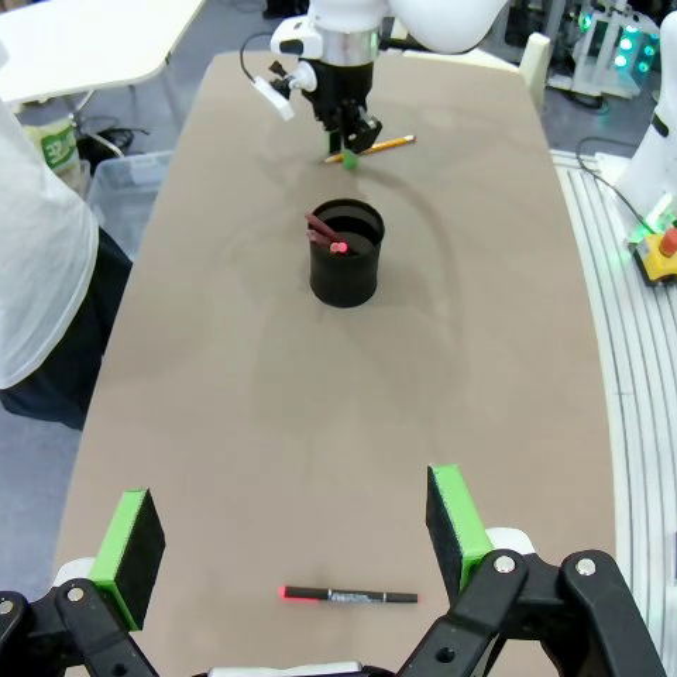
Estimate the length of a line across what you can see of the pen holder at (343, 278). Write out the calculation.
Physical span ≈ 12.5 cm
Edge pixels: (338, 307), (352, 199)
Apparent span = √((352 - 338)² + (307 - 199)²) = 109 px
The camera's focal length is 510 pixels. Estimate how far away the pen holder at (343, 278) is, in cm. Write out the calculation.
Depth = focal length × physical span / apparent span = 510 × 12.5 / 109 = 58.5 cm
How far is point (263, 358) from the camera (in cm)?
57.5
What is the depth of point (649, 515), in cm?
57.1
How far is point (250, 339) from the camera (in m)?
0.59
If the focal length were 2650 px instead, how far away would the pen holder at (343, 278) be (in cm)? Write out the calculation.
Depth = focal length × physical span / apparent span = 2650 × 12.5 / 109 = 303.9 cm
